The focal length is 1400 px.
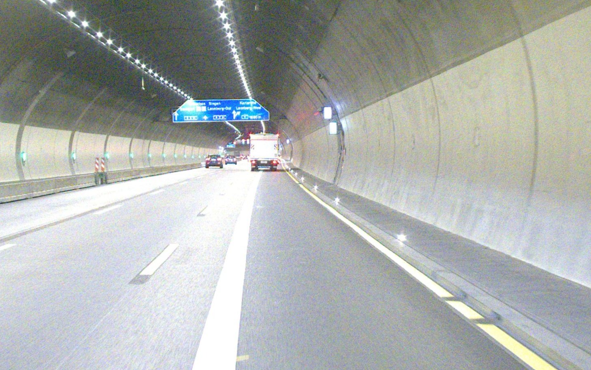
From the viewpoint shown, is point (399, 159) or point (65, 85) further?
point (65, 85)

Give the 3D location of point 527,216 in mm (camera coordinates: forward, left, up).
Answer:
(19714, -3257, -446)

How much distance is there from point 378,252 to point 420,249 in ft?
2.27

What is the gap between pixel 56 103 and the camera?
77902 millimetres

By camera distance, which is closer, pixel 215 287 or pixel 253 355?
pixel 253 355

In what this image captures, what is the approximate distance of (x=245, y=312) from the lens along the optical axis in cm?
1355

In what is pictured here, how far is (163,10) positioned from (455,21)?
138 ft

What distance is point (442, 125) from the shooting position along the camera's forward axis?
101 ft

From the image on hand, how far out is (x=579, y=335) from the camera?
11.4 m

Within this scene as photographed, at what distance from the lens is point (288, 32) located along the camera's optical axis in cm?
5864

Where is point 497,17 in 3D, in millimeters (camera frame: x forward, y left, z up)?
(20865, -3007, 2469)

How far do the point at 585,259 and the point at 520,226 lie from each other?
433 cm

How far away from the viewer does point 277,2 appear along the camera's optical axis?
47.9 meters

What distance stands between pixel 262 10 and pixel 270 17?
0.63 meters

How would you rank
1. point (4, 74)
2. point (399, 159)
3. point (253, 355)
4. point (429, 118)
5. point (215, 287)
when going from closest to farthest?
point (253, 355)
point (215, 287)
point (429, 118)
point (399, 159)
point (4, 74)

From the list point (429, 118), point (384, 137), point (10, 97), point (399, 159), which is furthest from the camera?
point (10, 97)

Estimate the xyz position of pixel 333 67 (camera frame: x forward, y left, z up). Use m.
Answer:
(55.78, -1.53, 4.66)

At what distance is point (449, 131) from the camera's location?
2928cm

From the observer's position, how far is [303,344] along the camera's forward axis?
11.2 m

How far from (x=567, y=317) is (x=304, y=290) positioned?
391 cm

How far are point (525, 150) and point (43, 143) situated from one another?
201 ft

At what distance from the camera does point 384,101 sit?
43.8 meters

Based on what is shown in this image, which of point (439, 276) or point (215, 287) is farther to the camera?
point (439, 276)
